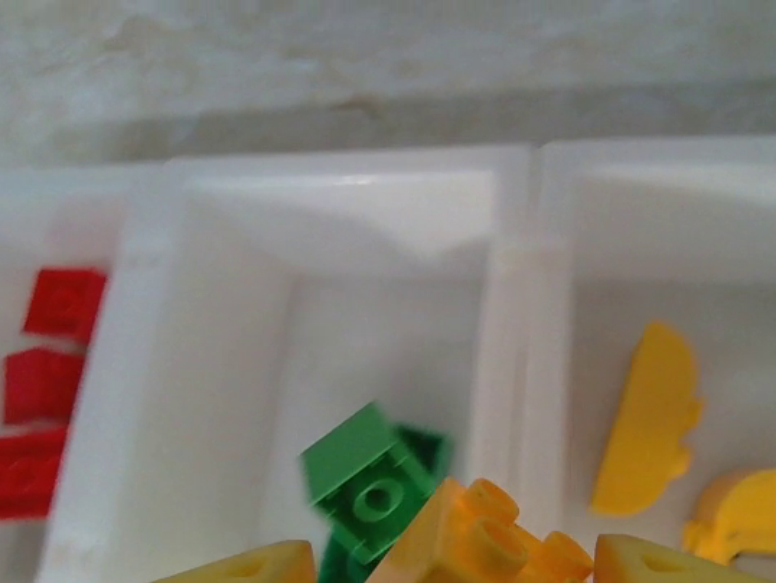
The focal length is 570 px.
- If the robot picked up the green lego near [368, 482], would it need to carry it left or right to reach the red lego near [67, 295]?
a. left
b. right
- a
- The yellow lego near [644, 455] doesn't move. Which way, right or left, does the green lego near [368, 482] need to travel in the image to reach it?
a. right
b. left
- a
- Where is the red lego near [67, 295] vertically in the frame compared to the green lego near [368, 482], up or down?
a. up
b. down
- a
- Using the red lego near [67, 295] as the origin, is the yellow lego near [644, 455] up or down along the image's vertical axis?
a. down
b. up
- a
- In the robot's view, is the yellow lego near [644, 455] wider than 0.9 centimeters?
a. No
b. Yes
- b
